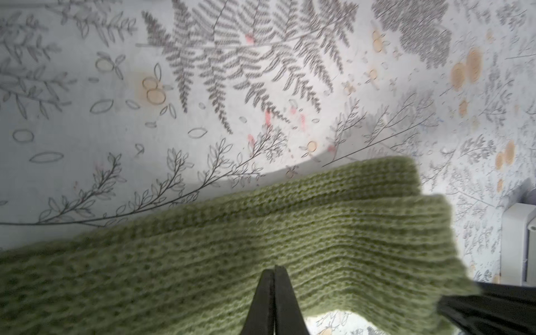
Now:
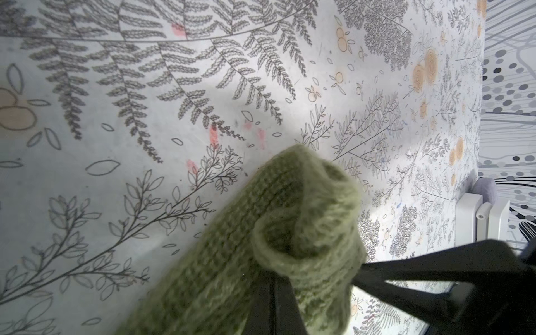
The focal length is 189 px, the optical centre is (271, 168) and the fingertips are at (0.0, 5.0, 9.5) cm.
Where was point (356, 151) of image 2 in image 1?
[387, 142]
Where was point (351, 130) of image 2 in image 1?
[383, 122]
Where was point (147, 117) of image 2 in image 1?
[225, 100]
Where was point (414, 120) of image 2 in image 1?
[451, 118]
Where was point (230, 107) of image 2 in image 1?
[281, 96]
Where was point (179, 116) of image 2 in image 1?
[245, 101]
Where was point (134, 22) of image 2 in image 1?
[222, 34]
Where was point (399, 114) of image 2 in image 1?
[434, 111]
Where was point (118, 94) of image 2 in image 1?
[210, 84]
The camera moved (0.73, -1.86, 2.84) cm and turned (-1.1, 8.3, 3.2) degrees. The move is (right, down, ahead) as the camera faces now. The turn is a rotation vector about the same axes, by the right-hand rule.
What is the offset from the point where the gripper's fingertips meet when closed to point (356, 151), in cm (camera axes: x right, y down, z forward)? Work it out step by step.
In image 1: (387, 142)
Lens distortion: small
With the camera's turn undone = (387, 142) rotated by (1.1, -8.3, -3.2) degrees = (351, 135)
Parallax in y = 135 - 151 = -16 px
Pixels from centre = 135 - 168 = -33 px
Depth = (focal length * move down - pixels from centre * move ahead) / parallax = (189 * (-1.86) - (-33) * 2.84) / (-16) = (-351.54 - (-93.72)) / (-16) = -257.82 / (-16) = 16.1 cm
Right of the camera ≈ 7.3 cm
Down from the camera ≈ -1.3 cm
Offset = (right, down, depth) - fingertips = (7.3, -1.3, 16.1) - (0.0, 5.0, 9.5) = (7.3, -6.3, 6.6) cm
Between the fingers? no
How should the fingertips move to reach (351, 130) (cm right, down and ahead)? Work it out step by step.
In image 1: (383, 122)
Lens distortion: small, but non-square pixels can throw off triangulation
Depth ≈ 16.4 cm
Right of the camera ≈ 7.0 cm
Down from the camera ≈ -3.1 cm
Offset = (right, down, depth) - fingertips = (7.0, -3.1, 16.4) - (0.0, 5.0, 9.5) = (7.0, -8.1, 6.9) cm
Between the fingers? no
